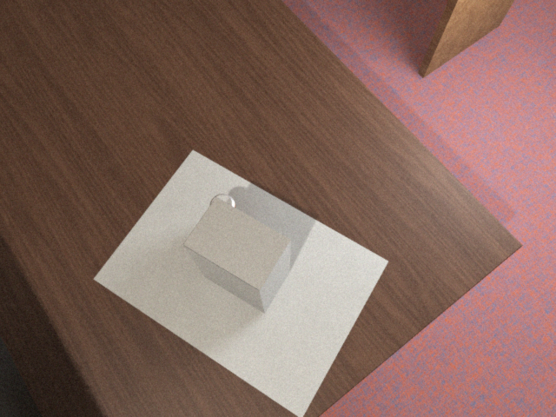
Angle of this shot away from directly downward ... 21 deg
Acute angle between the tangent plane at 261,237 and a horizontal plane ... 0 deg
